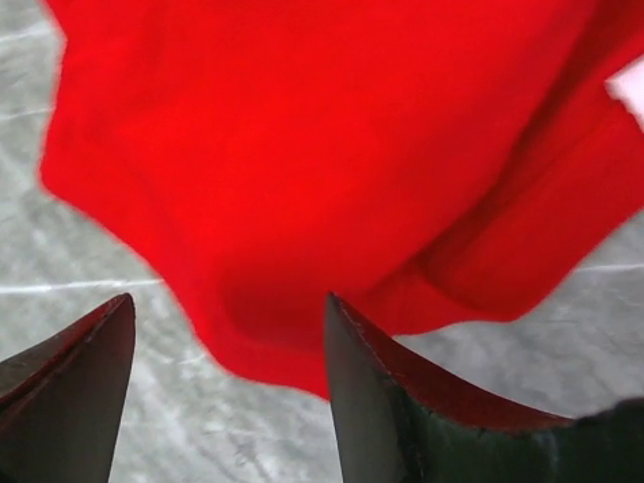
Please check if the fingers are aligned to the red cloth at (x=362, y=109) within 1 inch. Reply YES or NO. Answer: NO
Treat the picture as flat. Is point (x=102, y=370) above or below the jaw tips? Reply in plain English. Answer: Point (x=102, y=370) appears below the jaw tips in the picture.
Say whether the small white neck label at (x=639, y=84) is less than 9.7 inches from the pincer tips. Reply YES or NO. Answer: YES
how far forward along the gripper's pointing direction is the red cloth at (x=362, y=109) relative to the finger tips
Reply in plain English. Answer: 1.8 inches forward.
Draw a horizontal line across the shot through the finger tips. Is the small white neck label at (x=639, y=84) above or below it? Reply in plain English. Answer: In the shot, the small white neck label at (x=639, y=84) is above the finger tips.
